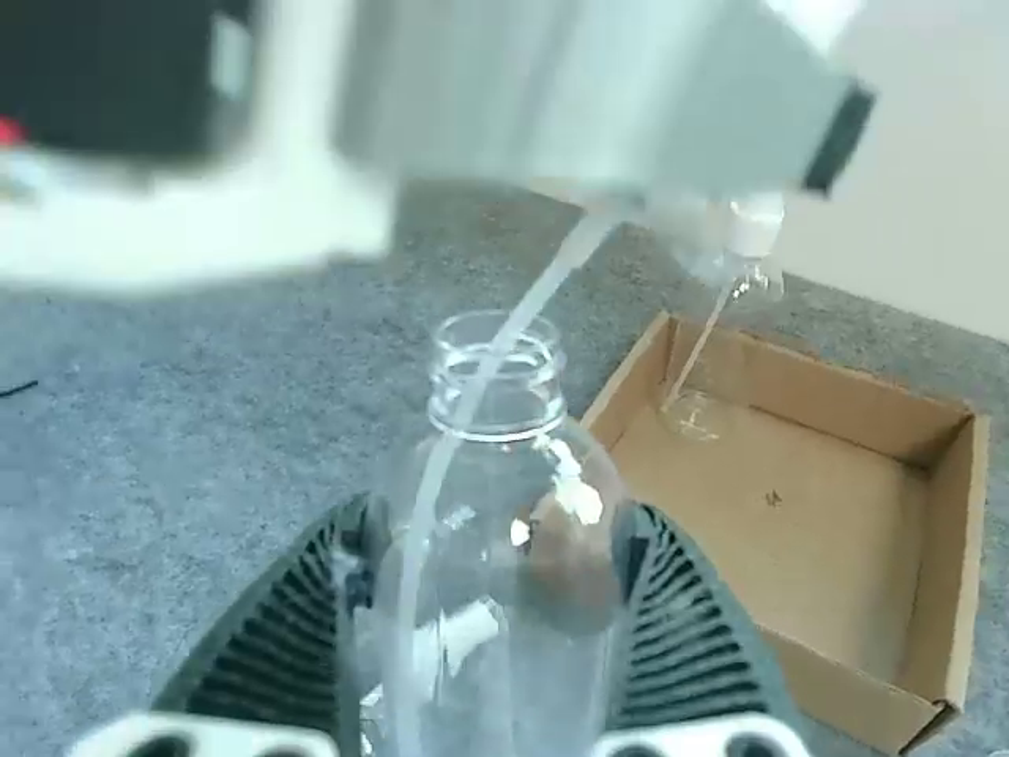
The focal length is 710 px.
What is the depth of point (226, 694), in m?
0.079
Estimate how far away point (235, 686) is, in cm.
8.1
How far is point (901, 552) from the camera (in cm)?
30.5
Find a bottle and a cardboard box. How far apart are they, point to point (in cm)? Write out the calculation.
Bottle: pixel (521, 600), depth ≈ 10.8 cm
Cardboard box: pixel (831, 503), depth ≈ 32.4 cm
Gap across the image ≈ 14.2 cm
Depth gap = 32.4 - 10.8 = 21.6 cm
Total distance = √(gap across the image² + depth gap²) = √(14.2² + 21.6²) = 25.8 cm
